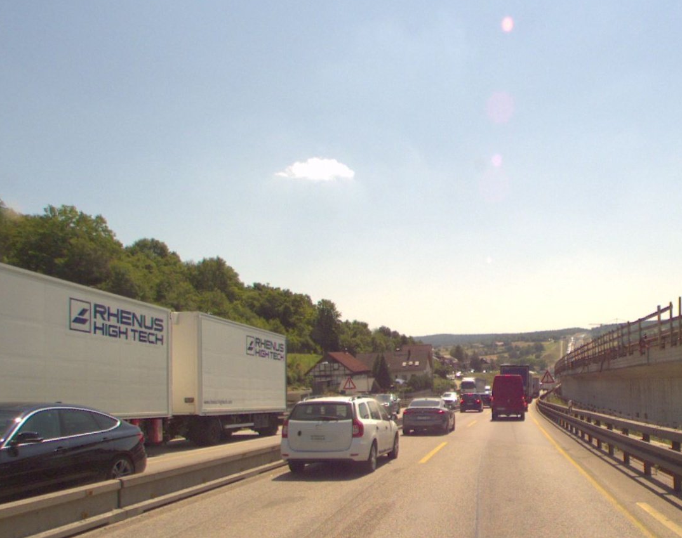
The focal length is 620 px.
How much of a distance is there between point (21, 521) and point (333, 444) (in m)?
5.39

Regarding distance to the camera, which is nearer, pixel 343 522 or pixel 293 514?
pixel 343 522

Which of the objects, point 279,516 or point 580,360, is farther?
point 580,360

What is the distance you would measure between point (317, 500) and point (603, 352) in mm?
31068

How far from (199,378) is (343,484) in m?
10.8

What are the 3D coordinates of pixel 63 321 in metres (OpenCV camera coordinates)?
(-5.55, 1.18, 14.26)

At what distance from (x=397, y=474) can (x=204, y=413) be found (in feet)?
33.2

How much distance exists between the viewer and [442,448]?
1682 centimetres

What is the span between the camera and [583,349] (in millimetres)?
44757

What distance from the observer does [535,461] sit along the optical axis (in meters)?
12.8

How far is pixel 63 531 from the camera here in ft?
23.1

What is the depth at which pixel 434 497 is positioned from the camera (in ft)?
28.2

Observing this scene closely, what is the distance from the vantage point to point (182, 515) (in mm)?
8246

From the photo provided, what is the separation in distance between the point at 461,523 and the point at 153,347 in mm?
12294

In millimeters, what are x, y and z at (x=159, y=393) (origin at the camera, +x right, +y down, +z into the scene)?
(-4666, 3302, 17339)

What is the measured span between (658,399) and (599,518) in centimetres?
2397

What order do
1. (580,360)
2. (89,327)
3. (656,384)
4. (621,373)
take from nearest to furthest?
(89,327), (656,384), (621,373), (580,360)

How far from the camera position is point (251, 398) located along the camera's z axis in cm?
2290

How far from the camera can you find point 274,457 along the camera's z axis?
13340 millimetres

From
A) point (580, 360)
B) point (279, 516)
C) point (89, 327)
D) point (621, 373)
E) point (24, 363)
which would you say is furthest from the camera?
point (580, 360)

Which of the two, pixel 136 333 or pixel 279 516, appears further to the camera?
pixel 136 333

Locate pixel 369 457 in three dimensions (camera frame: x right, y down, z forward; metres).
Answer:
(0.51, 3.56, 11.67)

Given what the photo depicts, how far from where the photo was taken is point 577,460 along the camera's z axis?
1265cm
